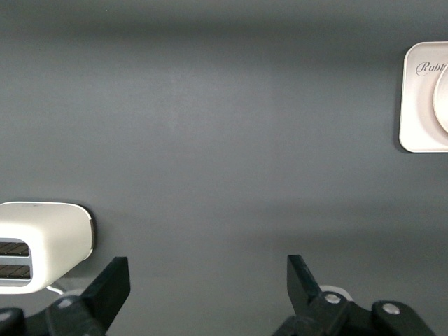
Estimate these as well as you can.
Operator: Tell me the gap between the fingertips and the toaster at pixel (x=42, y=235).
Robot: 433 millimeters.
